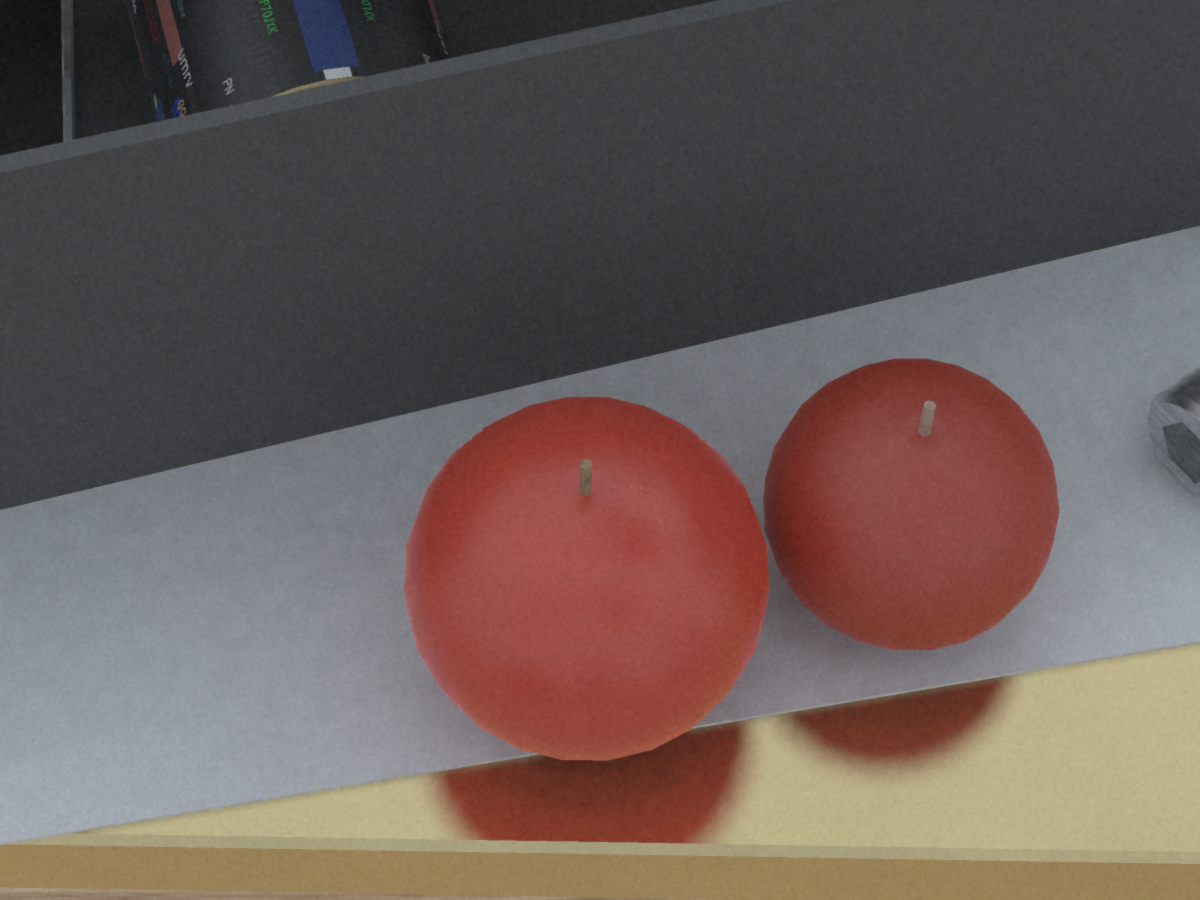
The distance between the lens and the point at (565, 507) is 52.3 centimetres.
The distance between the lens and the point at (452, 633) is 53.0 centimetres.
The distance between the lens and the point at (20, 139) is 65.3 centimetres.
The distance between the lens and the point at (966, 209) is 61.7 centimetres.
The distance between the lens and the point at (885, 637) is 55.9 centimetres.
The distance between the lens and the point at (275, 332) is 58.0 centimetres.
Relative to the camera, the point at (121, 26) sits at a depth of 68.5 centimetres.
The point at (20, 139) and the point at (966, 209) sit about 24.0 centimetres from each other.
